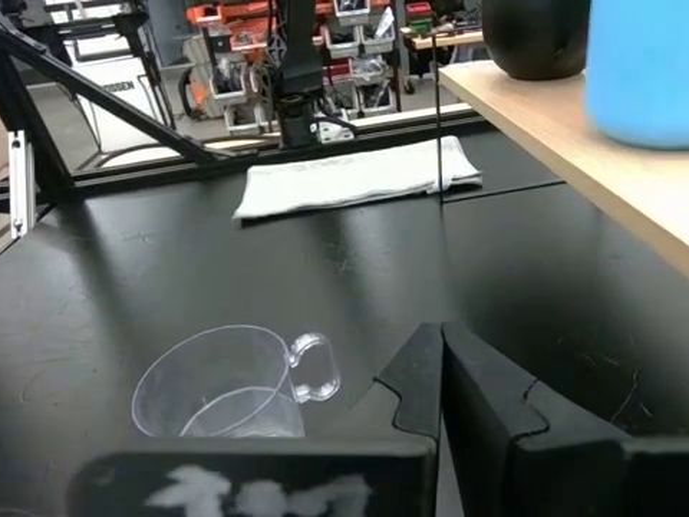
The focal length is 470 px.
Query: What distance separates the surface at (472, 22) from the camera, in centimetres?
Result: around 240.9 centimetres
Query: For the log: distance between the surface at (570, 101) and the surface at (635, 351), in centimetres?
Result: around 17.8 centimetres
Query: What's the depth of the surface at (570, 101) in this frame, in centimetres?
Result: around 30.4 centimetres
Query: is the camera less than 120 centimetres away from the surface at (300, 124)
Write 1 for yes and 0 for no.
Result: 1
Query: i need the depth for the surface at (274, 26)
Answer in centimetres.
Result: around 62.6 centimetres
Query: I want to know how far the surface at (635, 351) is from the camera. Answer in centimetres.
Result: around 29.8 centimetres
